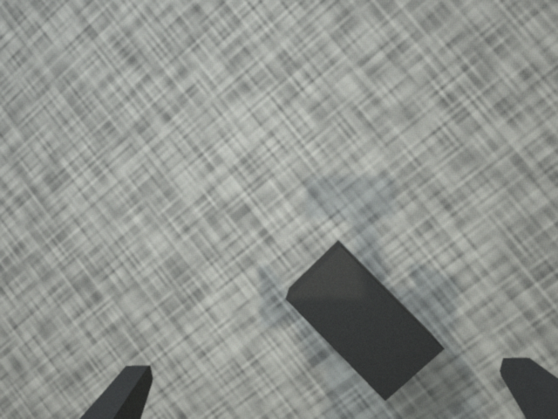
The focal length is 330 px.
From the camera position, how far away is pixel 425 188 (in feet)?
0.74

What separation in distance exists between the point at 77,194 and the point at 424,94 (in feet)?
0.86

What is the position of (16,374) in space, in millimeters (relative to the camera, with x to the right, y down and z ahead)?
(-209, 131, 265)

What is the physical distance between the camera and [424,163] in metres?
0.23

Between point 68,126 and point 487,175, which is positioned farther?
point 68,126

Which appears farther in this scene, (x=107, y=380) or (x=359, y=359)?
(x=107, y=380)

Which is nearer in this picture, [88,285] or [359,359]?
[359,359]

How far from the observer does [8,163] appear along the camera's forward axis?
26.0 cm

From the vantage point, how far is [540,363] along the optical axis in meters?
0.22

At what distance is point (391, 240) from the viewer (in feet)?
0.75

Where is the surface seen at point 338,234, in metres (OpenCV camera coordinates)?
(0.042, 0.017, 0.233)

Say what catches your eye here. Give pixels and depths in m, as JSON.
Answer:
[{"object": "box", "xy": [363, 320], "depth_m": 0.205}]

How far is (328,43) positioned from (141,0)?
14.1 centimetres

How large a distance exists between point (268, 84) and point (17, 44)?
0.654ft

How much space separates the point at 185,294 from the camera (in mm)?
247

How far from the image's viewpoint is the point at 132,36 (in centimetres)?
24.5

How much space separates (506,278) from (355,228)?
10.5 centimetres

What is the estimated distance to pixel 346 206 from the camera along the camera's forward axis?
232 millimetres
